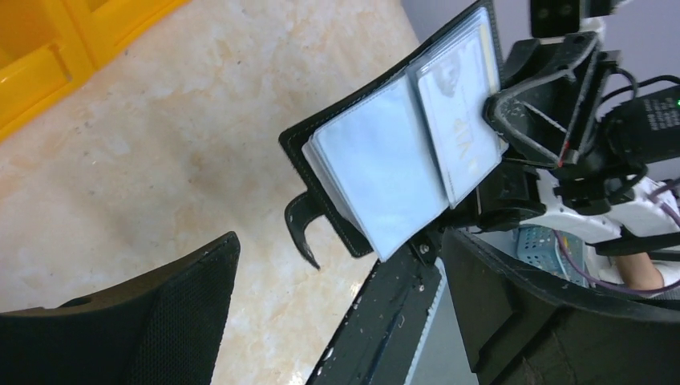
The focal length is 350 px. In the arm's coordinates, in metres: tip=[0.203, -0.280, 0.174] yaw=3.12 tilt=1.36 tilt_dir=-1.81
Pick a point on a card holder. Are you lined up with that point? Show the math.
Card holder: at (313, 204)
Where the gripper would land, going straight down: (189, 278)
Gap right in the picture ≈ 0.012 m
Gap up in the picture ≈ 0.028 m
Picture right, in the arm's axes = (cos(yaw), sin(yaw)) = (cos(3.12), sin(3.12)) = (-1.000, 0.022)
Picture up, in the arm's axes = (-sin(yaw), cos(yaw)) = (-0.022, -1.000)
Move = gap right * picture right + gap up * picture up = 0.012 * (-1.000, 0.022) + 0.028 * (-0.022, -1.000) = (-0.013, -0.028) m
Target = tip + move = (0.203, -0.280) + (-0.013, -0.028) = (0.190, -0.308) m
Length of the move = sqrt((-0.013)^2 + (-0.028)^2) = 0.031 m
Lined up (within 0.02 m)? 0.031 >= 0.02, so no
